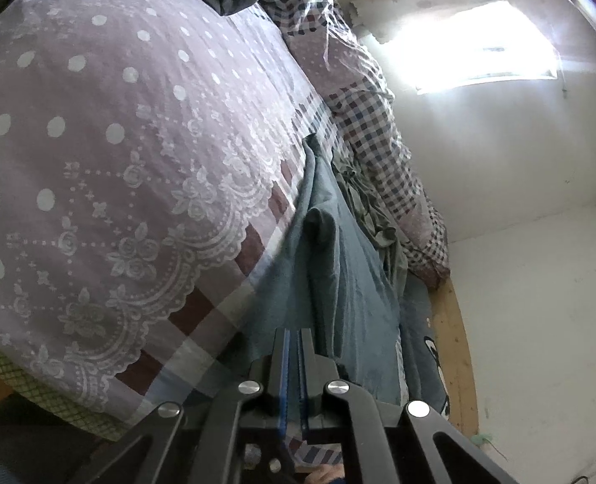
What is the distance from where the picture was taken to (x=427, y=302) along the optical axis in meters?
1.342

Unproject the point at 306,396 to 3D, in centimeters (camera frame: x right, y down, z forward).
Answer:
(0.3, 5.0, 7.4)

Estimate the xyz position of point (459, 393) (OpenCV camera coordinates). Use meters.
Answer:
(0.870, 0.764, 0.992)

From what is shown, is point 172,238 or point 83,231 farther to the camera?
point 172,238

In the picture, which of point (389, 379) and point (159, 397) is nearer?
point (159, 397)

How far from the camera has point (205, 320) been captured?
13.9cm

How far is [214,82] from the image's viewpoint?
0.141m

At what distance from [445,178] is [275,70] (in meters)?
1.483

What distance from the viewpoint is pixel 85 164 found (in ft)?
0.259

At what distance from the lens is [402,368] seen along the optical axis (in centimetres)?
91.7

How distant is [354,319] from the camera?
0.274 metres

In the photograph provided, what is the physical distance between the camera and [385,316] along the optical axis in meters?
0.455

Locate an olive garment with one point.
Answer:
(366, 206)

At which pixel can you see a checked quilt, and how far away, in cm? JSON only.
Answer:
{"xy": [370, 117], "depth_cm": 83.8}

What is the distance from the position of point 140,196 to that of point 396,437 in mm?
138

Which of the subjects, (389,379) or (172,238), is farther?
(389,379)

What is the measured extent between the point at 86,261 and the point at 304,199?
0.171 meters

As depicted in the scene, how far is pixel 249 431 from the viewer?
6.3 cm

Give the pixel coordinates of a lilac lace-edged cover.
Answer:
(106, 168)

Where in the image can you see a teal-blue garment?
(349, 281)

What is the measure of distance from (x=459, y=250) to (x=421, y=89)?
1202mm
